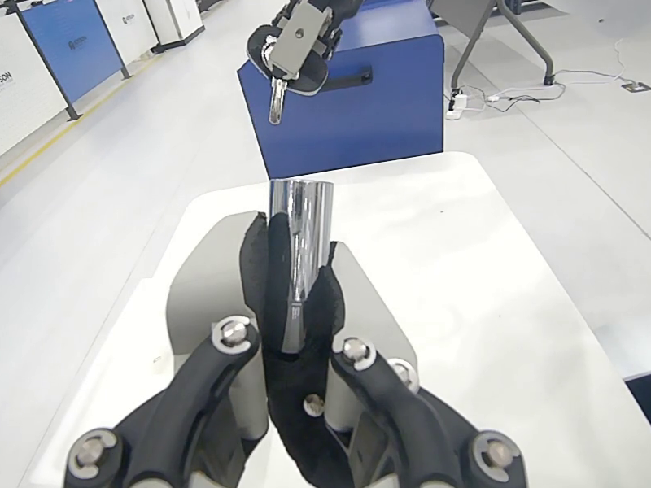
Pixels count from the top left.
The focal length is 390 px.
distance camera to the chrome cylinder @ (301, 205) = 11.7 centimeters
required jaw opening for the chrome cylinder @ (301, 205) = 1.5 centimeters
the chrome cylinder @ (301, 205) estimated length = 5.1 centimeters
